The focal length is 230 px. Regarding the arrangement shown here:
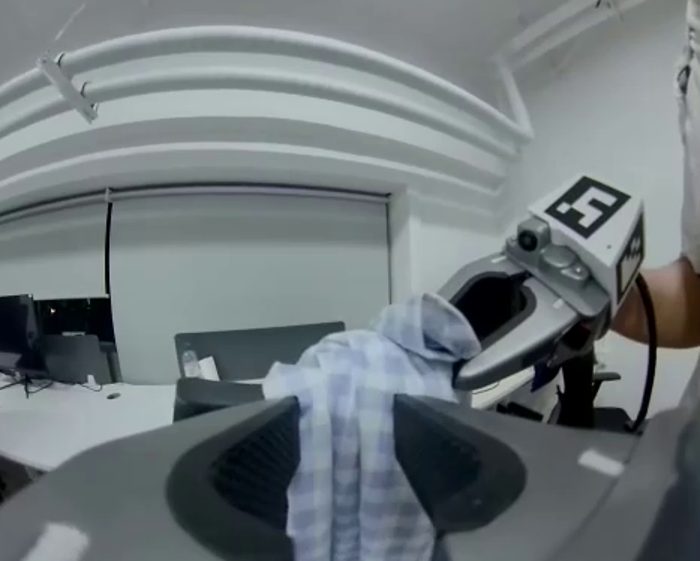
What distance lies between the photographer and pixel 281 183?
1.225 metres

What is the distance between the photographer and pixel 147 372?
97.4cm

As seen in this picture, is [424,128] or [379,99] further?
[424,128]

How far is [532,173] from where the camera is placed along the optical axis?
1.402 metres

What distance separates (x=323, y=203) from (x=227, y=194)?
57.0cm

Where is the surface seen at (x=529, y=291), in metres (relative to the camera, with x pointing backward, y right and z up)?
(-0.154, 0.143, -0.008)

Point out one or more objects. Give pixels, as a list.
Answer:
- clothing (361,359)

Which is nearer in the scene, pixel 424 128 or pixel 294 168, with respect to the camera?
pixel 294 168

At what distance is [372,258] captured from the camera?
1.483 metres

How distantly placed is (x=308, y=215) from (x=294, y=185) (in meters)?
0.195

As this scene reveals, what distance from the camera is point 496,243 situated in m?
1.682

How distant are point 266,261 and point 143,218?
0.772 m

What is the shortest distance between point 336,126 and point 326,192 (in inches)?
15.48

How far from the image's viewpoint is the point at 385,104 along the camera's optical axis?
2.832 feet

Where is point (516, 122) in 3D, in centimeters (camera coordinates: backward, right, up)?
(-108.1, 104.9, 99.9)

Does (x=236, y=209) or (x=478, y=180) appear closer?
(x=236, y=209)

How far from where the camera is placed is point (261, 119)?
2.992 ft

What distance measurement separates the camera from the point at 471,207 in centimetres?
156.9
